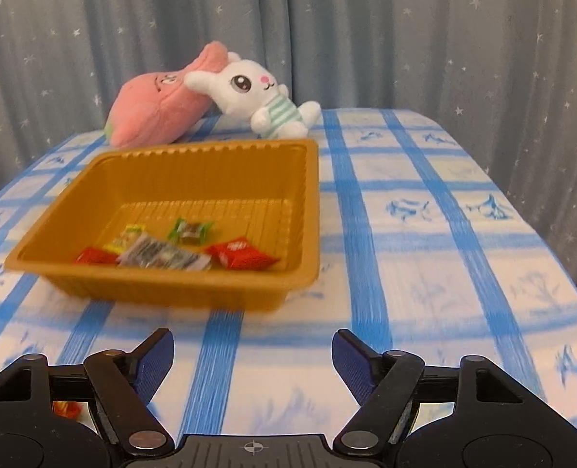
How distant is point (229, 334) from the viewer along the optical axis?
0.267 m

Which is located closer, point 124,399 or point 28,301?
point 124,399

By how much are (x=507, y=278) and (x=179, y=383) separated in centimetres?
30.0

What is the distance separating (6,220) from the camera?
419mm

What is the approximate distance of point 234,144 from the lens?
386 mm

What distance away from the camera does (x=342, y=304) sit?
28.8cm

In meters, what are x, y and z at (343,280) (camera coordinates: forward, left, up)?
(0.312, -0.048, -0.040)

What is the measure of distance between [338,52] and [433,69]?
0.746ft

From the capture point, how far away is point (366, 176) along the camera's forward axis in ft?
1.512

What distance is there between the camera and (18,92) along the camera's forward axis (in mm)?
691

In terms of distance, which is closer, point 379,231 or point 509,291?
point 509,291

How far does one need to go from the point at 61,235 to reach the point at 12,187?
1.139 feet

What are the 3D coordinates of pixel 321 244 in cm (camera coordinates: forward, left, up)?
(35.2, -3.2, -1.0)

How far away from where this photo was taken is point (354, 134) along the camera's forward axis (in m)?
0.583

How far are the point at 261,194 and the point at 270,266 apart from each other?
0.368 feet

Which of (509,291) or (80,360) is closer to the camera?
(80,360)

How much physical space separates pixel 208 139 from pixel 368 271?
1.336 ft

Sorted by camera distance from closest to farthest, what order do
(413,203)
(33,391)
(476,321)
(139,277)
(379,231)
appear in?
(33,391), (139,277), (476,321), (379,231), (413,203)

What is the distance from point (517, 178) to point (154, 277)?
40.56 inches

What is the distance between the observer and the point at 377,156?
50.9 centimetres

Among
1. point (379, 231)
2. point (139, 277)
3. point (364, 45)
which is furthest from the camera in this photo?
point (364, 45)

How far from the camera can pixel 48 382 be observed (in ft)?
0.211

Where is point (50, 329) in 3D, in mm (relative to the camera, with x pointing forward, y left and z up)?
(267, 213, -86)
